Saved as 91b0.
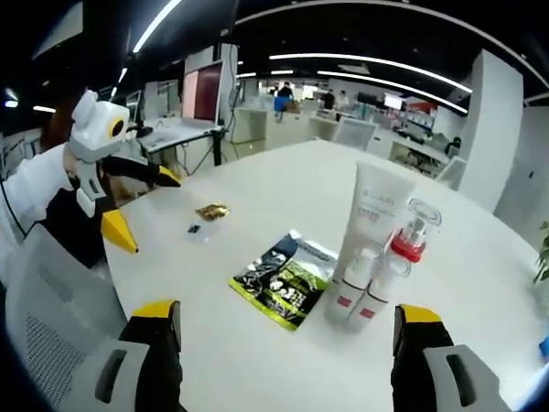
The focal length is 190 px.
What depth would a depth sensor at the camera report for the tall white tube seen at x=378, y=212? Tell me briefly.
Maybe 16.7 centimeters.
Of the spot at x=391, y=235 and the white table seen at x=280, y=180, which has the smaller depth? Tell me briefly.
Going with the spot at x=391, y=235.
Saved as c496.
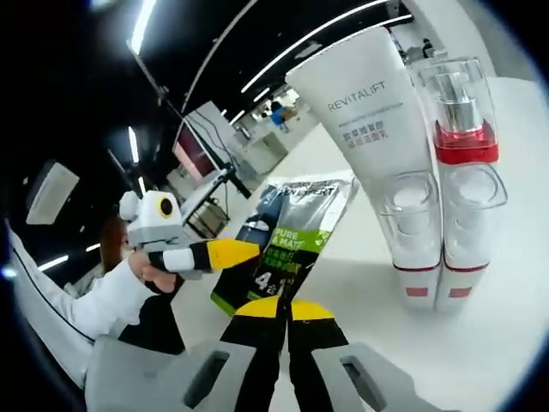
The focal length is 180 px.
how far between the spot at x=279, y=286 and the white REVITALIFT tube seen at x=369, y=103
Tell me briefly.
Roughly 13.9 centimeters in a straight line.
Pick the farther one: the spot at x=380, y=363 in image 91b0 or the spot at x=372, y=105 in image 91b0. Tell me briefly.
the spot at x=372, y=105 in image 91b0
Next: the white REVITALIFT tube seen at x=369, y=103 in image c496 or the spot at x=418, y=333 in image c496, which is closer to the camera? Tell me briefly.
The closer one is the white REVITALIFT tube seen at x=369, y=103 in image c496.
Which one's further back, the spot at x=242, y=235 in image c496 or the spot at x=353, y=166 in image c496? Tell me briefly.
The spot at x=242, y=235 in image c496 is farther.
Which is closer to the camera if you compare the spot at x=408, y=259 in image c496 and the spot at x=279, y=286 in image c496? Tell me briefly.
Should be the spot at x=408, y=259 in image c496.
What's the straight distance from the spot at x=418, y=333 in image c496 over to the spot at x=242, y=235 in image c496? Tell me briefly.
I'd say 19.3 centimeters.
